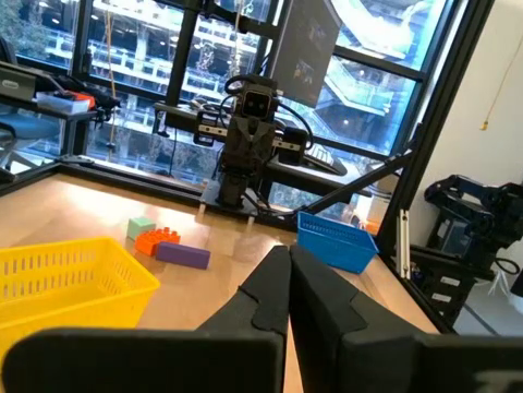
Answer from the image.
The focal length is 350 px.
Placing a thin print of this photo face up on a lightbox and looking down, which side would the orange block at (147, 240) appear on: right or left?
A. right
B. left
B.
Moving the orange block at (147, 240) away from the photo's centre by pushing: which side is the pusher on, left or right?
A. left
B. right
B.
